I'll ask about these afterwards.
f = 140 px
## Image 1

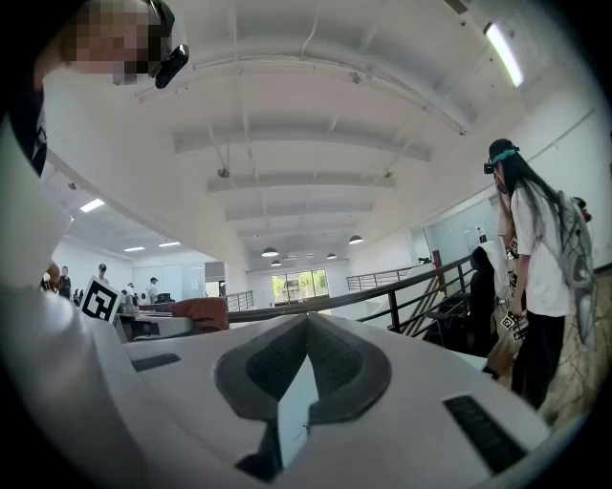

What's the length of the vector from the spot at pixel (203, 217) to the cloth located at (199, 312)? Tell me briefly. Around 4.08 m, point to point.
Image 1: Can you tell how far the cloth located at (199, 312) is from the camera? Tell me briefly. It's 0.20 m away.
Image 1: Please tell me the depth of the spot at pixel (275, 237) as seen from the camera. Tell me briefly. Somewhere near 6.18 m.
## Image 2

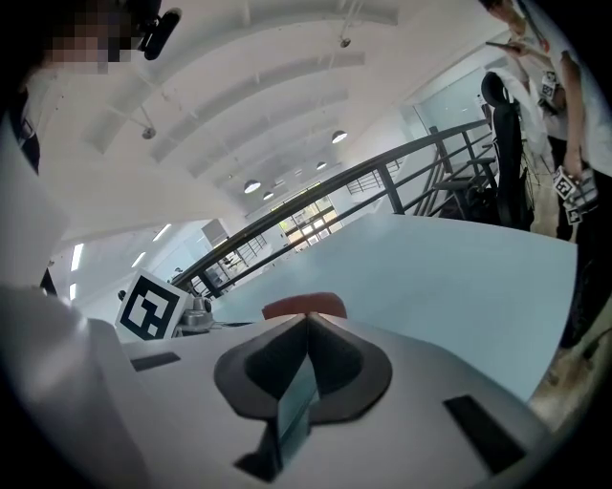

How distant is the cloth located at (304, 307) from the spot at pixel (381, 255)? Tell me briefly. It's about 0.27 m.
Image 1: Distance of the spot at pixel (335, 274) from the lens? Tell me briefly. Roughly 7.70 m.
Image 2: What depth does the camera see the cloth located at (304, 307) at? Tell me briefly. Its depth is about 0.17 m.
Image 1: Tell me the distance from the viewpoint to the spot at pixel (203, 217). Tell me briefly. It's roughly 3.27 m from the lens.
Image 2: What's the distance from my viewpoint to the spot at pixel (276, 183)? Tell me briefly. 6.60 m.
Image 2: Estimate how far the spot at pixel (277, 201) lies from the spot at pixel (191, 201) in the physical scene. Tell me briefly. That's roughly 4.34 m.
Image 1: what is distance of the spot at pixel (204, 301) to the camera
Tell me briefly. 0.22 m or so.
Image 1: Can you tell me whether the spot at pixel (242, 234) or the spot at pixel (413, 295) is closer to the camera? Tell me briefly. The spot at pixel (413, 295) is the nearer one.
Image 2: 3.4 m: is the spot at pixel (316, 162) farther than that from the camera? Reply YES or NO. YES
